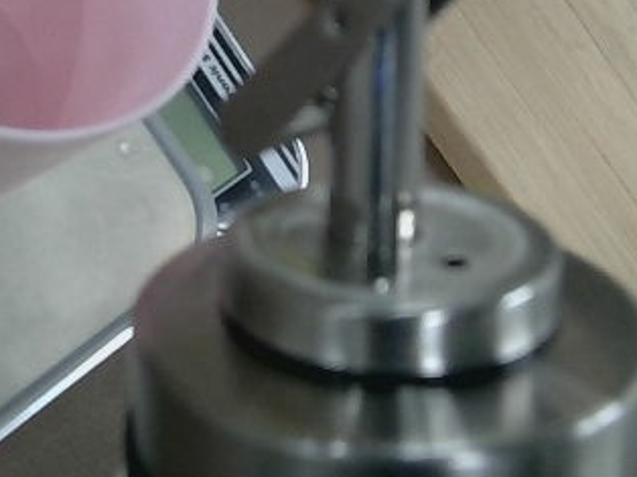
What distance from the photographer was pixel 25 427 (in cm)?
24.9

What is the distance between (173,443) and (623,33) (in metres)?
0.346

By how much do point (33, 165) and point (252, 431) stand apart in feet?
0.188

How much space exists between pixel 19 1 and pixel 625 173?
286 mm

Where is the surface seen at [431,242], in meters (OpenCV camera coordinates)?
(0.020, 0.001, 0.168)

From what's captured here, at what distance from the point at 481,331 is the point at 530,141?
23.6 centimetres

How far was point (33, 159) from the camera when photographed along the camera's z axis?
0.151 m

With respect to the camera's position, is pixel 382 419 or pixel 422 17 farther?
pixel 382 419

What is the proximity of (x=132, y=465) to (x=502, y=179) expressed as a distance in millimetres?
219

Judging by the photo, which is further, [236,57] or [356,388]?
[236,57]

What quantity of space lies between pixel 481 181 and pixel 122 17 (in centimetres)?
21.0

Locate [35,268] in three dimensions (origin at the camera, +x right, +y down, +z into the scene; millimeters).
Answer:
(-67, 7, 221)

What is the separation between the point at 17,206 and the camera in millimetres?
221

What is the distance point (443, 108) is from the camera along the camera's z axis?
14.08 inches

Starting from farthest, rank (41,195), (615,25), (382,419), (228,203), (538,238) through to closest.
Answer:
(615,25) > (228,203) > (41,195) > (538,238) > (382,419)

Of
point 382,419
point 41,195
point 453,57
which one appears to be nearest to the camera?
point 382,419

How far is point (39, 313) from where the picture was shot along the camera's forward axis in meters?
0.219

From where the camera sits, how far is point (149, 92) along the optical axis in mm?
158

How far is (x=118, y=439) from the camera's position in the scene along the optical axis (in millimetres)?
263

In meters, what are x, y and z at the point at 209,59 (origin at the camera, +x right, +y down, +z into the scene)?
(-0.034, -0.056, 0.289)

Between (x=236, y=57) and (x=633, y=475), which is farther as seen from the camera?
(x=236, y=57)

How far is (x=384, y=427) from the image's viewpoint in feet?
0.490

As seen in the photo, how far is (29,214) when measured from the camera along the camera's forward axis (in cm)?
22.3
